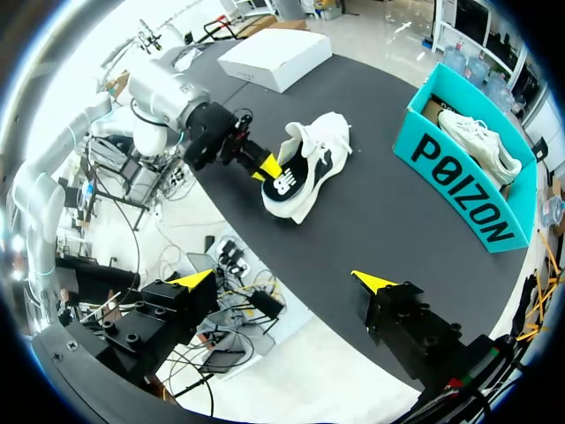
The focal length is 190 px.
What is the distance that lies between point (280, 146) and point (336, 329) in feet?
1.545

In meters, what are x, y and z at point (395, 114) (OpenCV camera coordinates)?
(0.309, -0.262, 0.406)

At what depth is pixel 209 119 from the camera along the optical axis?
0.262 m

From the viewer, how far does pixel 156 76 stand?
21.5 cm

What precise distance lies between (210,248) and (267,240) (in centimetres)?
93.6

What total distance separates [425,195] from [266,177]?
0.361 metres

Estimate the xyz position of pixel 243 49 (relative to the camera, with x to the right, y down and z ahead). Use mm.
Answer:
(-167, -647, 545)

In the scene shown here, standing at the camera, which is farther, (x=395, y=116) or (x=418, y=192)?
(x=395, y=116)

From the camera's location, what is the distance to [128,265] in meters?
1.707

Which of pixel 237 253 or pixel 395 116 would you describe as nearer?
pixel 395 116

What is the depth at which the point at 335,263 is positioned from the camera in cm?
37.3

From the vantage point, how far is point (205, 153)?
0.257m

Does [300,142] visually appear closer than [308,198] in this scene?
Yes

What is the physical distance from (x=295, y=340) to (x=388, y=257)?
3.381 ft

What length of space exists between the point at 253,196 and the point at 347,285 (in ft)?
1.008

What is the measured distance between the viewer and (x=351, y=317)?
0.333 metres

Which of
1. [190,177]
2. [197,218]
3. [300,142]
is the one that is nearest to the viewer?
[300,142]

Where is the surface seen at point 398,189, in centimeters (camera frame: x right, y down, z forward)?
(25.9, -4.3, 36.5)

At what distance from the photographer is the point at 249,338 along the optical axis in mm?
789

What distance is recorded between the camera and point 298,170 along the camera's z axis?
34.8cm

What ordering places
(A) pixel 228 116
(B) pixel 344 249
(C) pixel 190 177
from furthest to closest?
(C) pixel 190 177
(B) pixel 344 249
(A) pixel 228 116

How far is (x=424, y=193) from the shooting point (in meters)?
0.343

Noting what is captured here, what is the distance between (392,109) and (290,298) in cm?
103.1
